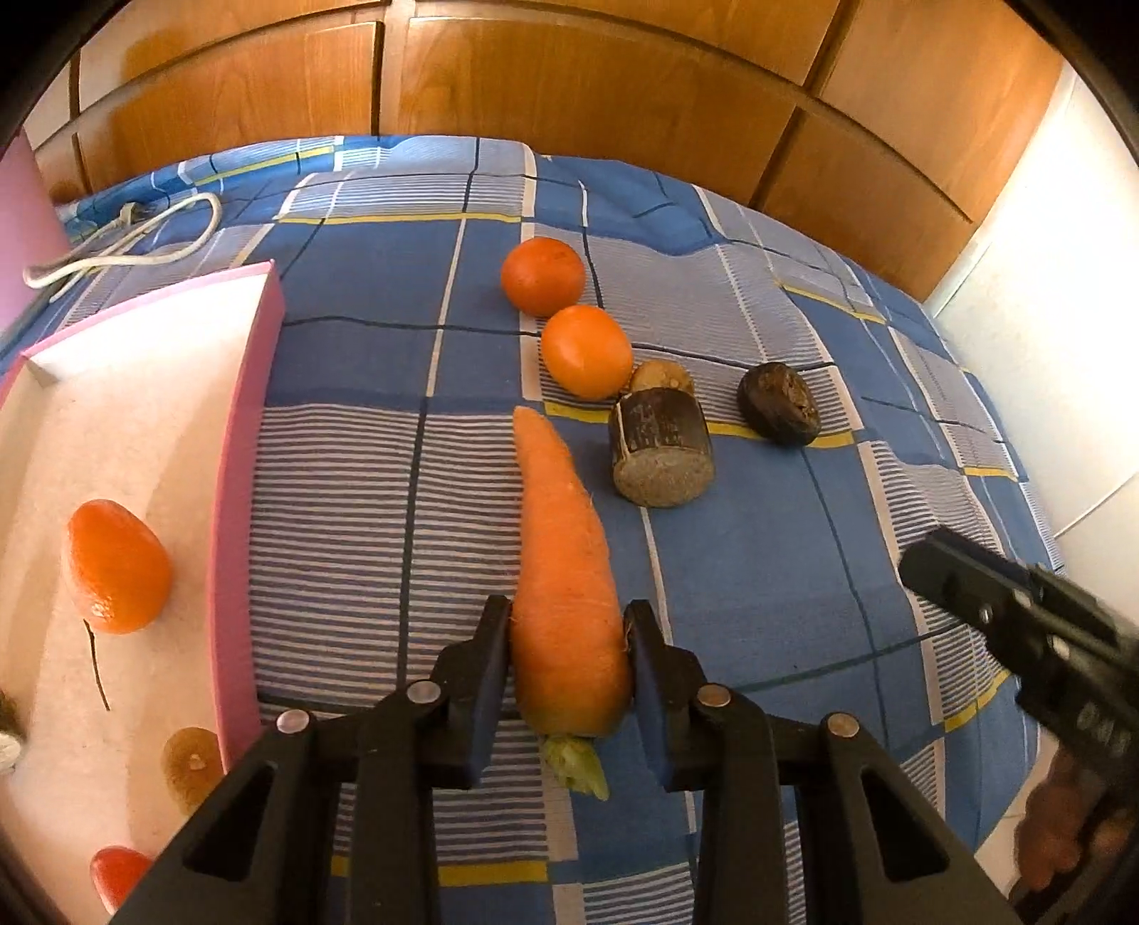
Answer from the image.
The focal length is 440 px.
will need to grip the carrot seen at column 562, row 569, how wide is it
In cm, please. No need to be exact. 3 centimeters
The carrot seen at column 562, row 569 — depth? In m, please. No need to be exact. 0.11 meters
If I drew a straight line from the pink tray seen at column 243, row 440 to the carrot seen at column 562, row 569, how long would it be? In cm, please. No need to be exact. 11 centimeters
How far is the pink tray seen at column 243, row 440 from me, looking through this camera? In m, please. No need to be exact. 0.11 meters
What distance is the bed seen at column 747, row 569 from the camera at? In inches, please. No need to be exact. 6 inches
